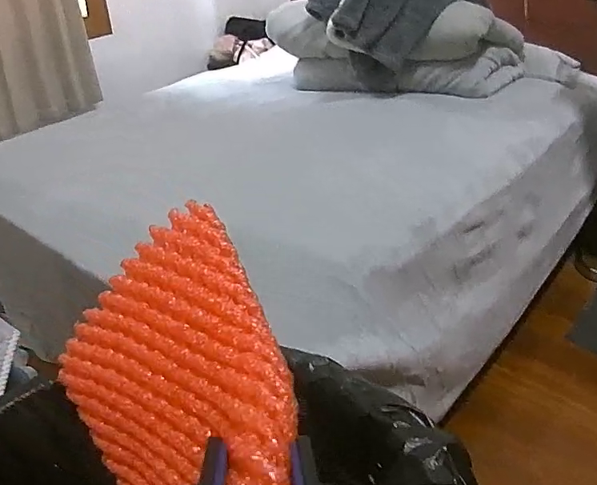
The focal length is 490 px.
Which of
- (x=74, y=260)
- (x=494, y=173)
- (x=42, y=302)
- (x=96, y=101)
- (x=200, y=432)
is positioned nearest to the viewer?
(x=200, y=432)

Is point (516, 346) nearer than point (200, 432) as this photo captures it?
No

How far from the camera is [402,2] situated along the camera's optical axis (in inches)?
47.42

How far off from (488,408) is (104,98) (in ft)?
7.715

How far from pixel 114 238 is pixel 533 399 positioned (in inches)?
32.31

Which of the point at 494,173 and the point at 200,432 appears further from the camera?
the point at 494,173

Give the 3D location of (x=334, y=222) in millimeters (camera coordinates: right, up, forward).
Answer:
(43, 25, 596)

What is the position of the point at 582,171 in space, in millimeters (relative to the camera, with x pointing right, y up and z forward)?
(785, 229, 1197)

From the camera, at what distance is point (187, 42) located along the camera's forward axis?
2741mm

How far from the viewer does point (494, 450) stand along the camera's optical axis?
76.8 cm

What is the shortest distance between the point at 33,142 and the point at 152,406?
1.572 meters

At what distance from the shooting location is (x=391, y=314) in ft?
1.788

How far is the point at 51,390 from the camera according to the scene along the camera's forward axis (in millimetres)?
296

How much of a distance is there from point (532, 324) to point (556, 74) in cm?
102.1

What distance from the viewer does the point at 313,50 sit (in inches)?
59.30

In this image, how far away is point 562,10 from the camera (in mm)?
1691

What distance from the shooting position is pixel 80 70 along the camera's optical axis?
215.8 cm

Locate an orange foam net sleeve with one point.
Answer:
(188, 385)
